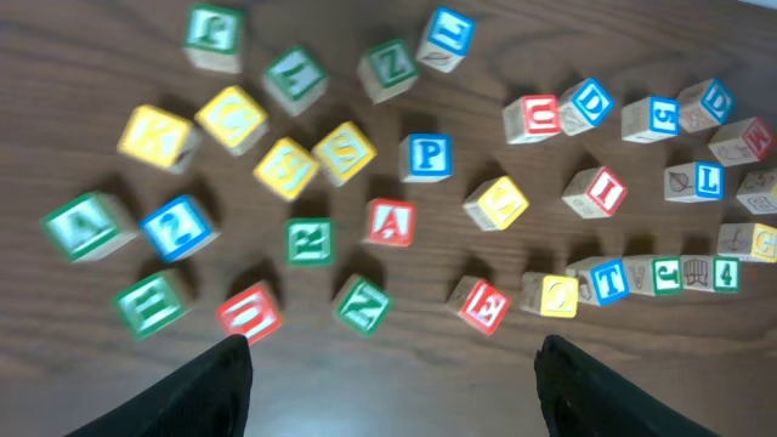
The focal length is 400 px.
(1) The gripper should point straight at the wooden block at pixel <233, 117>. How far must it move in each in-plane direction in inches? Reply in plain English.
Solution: 3.9 inches to the left and 0.8 inches up, then it's aligned.
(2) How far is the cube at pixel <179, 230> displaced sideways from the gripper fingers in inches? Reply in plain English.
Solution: Around 5.0 inches to the left.
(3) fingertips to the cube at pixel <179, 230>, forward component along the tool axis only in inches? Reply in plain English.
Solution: 5.5 inches from the fingertips.
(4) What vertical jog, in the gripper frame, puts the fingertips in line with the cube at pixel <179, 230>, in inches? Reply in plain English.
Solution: The up/down offset of the cube at pixel <179, 230> from the tool axis, in gripper coordinates, is 1.5 inches down.
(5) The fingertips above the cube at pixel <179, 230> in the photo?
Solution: No.
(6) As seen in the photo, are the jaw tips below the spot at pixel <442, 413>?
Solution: No.
